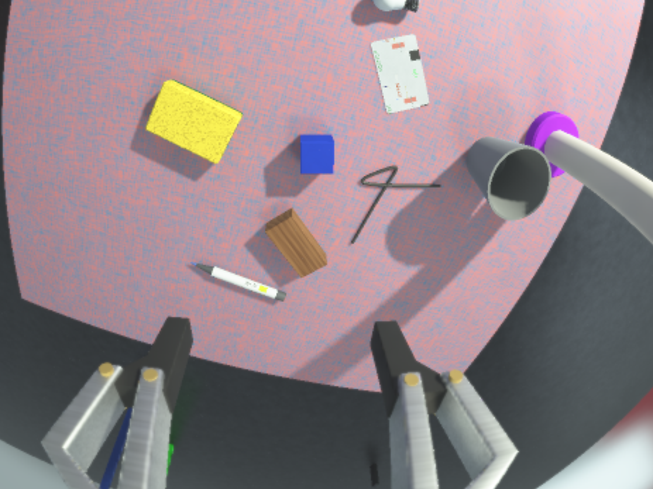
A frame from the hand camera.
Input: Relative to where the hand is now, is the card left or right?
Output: Right
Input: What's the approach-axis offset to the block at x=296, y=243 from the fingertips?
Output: 0.302 m
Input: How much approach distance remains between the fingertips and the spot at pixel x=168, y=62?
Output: 0.327 m
